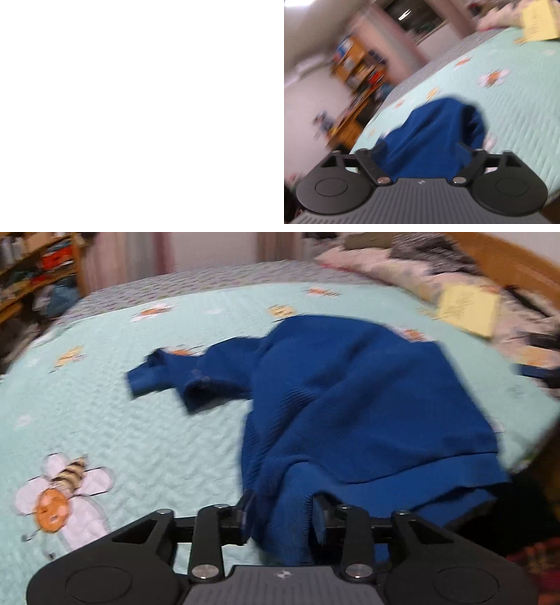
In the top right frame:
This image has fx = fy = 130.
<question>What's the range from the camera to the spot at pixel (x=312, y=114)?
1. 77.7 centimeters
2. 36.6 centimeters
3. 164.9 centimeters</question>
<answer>3</answer>
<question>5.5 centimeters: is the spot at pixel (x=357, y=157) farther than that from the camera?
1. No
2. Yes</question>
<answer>2</answer>
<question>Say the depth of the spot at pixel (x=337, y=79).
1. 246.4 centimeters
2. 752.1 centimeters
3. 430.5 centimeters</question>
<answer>1</answer>
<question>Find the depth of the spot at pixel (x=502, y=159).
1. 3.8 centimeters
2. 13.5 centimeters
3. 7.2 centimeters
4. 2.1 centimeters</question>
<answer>3</answer>
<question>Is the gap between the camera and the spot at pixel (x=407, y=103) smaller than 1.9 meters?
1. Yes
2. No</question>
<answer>1</answer>
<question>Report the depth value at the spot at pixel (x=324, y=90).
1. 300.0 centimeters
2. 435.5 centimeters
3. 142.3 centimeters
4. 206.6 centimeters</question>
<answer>4</answer>
